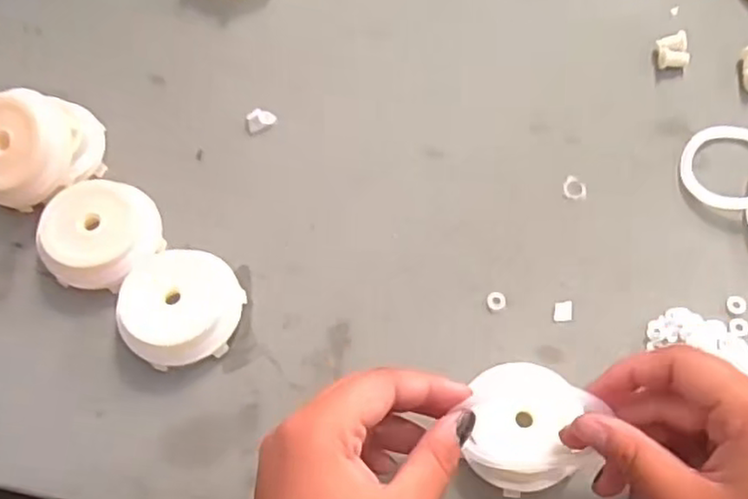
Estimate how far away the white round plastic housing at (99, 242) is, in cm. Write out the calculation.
Opposite edges: (35, 235), (163, 235)
Actual span ≈ 6.4 cm
Span in the image = 163 − 35 = 128 px
Focal length ≈ 670 px
Depth = focal length × actual span / span in the image = 670 × 6.4 / 128 = 33.5 cm
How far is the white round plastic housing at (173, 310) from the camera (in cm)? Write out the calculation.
Opposite edges: (114, 309), (243, 309)
Actual span ≈ 6.3 cm
Span in the image = 243 − 114 = 129 px
Depth = focal length × actual span / span in the image = 670 × 6.3 / 129 = 32.7 cm
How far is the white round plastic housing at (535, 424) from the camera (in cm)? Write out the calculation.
Opposite edges: (466, 406), (607, 407)
Actual span ≈ 6.4 cm
Span in the image = √((607 − 466)² + (407 − 406)²) = 141 px
Depth = focal length × actual span / span in the image = 670 × 6.4 / 141 = 30.4 cm
